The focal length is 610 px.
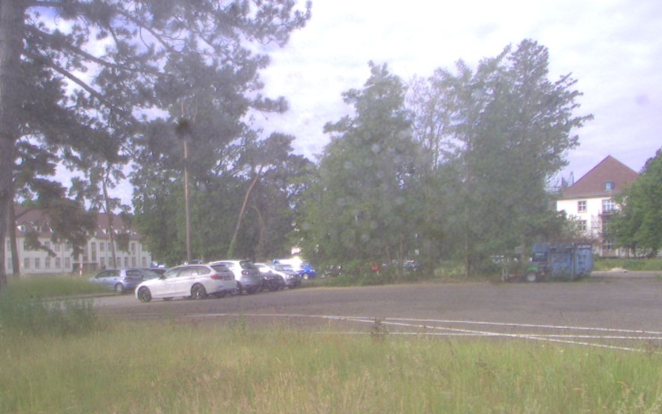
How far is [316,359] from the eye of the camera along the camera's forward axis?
6.08m

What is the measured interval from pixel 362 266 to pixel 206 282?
9.42 m

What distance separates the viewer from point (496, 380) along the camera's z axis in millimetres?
4951

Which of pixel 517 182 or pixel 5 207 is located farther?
pixel 517 182

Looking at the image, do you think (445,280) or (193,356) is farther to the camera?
(445,280)

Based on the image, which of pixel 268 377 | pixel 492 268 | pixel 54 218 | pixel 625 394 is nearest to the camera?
pixel 625 394

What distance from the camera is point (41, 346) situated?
7404 millimetres

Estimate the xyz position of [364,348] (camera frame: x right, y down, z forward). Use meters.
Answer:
(0.36, 1.48, 6.58)

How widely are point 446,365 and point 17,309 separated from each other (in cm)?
674

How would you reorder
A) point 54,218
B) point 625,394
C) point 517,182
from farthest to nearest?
point 54,218 → point 517,182 → point 625,394

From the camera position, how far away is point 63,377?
19.4 feet

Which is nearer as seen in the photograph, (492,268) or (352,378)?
(352,378)

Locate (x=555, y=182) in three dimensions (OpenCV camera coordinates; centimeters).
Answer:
(1028, -96, 3007)

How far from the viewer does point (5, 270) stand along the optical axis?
11.6m

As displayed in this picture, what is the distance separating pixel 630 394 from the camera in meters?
4.41

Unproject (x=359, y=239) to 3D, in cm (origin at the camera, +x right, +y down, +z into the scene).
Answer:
(144, 168, 3278)

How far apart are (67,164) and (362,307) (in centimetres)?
3362

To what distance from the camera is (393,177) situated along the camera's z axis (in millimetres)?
30852

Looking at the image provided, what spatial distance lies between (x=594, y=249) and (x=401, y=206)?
10401mm

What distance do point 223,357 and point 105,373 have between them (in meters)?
1.50

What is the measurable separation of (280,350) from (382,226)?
81.9ft

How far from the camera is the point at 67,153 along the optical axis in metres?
40.6

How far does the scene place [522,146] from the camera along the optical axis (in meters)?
30.1
